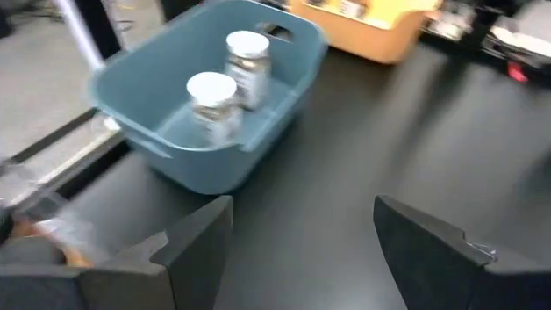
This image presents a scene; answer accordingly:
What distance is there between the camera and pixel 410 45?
538 mm

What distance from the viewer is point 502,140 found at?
1.454ft

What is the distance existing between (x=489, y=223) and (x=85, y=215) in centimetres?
50.2

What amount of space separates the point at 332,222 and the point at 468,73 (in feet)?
1.43

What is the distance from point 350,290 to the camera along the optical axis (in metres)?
0.30

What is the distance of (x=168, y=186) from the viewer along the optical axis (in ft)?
1.21

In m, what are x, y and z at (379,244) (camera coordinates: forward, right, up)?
(0.334, 0.123, -0.106)

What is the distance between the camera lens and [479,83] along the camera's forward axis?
1.728 ft

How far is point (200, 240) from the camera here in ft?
0.24

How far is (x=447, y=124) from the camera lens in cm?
45.9

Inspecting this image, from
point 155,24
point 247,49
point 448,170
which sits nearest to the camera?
point 247,49

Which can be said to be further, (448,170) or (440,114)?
(440,114)

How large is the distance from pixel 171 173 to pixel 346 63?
38.6cm

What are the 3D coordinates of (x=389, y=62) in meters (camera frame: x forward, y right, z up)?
(0.547, 0.222, 0.179)

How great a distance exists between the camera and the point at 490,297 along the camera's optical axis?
5.5cm

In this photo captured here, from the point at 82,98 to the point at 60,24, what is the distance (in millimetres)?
952

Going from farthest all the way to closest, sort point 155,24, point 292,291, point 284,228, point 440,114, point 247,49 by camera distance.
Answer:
point 155,24 > point 440,114 > point 247,49 > point 284,228 > point 292,291

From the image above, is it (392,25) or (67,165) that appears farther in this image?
(392,25)

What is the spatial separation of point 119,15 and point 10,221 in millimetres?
2618

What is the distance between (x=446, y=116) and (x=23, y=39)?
106.47 inches

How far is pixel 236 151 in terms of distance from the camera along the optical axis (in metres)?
0.29

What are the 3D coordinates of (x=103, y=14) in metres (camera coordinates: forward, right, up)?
(1.148, -0.697, 0.567)

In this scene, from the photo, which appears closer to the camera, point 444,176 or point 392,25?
point 444,176
